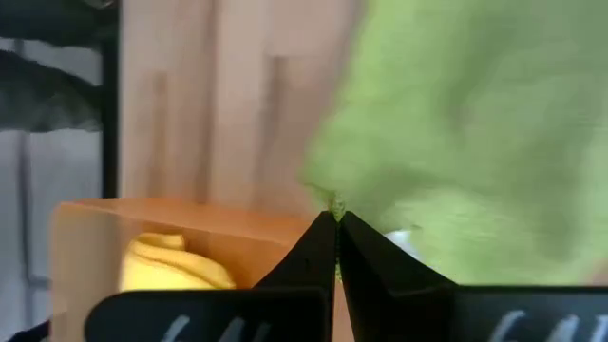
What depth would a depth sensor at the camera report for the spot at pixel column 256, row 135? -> 22.8 centimeters
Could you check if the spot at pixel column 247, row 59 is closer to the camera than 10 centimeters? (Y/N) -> N
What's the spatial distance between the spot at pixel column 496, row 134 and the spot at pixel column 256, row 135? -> 15.8 centimeters
